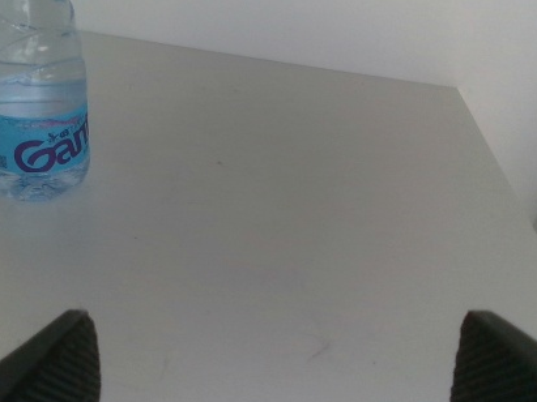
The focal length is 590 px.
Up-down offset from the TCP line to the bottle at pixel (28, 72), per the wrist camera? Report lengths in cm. Up 2.3 cm
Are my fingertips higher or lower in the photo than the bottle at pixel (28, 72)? Lower
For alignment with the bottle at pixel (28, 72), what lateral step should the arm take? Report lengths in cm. Left 12.7 cm
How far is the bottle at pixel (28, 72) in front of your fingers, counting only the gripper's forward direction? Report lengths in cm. Around 22.2 cm
